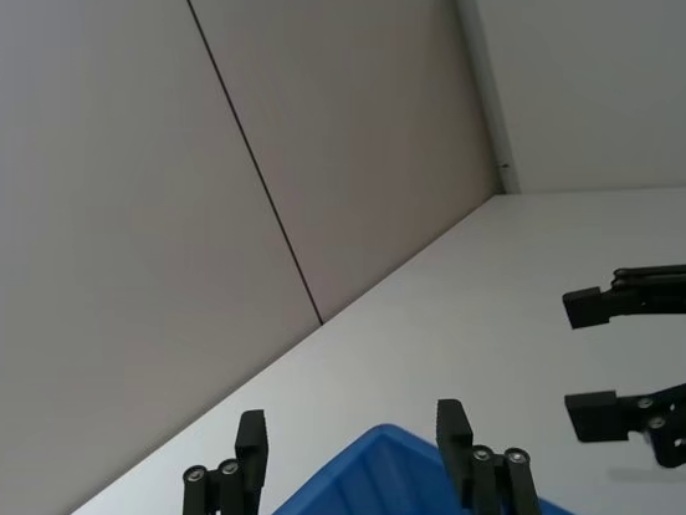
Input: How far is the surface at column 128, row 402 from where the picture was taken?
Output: 476 mm
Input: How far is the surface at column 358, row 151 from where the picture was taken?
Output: 660 mm
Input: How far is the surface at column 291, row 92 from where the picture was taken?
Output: 587 mm
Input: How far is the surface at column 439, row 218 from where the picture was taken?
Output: 775 mm
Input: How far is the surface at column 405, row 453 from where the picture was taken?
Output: 299 mm
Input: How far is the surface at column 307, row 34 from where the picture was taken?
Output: 595 mm
